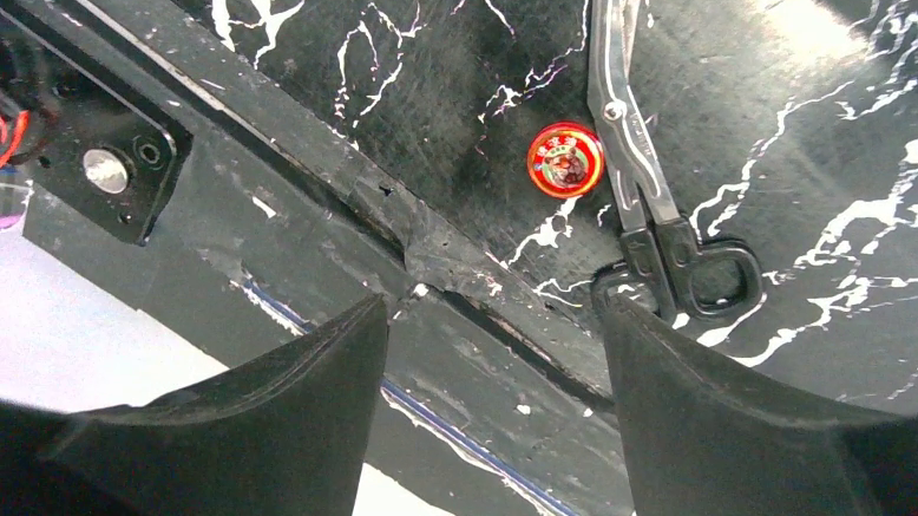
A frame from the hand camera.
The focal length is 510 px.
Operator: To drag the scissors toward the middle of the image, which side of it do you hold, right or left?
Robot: Left
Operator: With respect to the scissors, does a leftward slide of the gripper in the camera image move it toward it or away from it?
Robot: Away from it
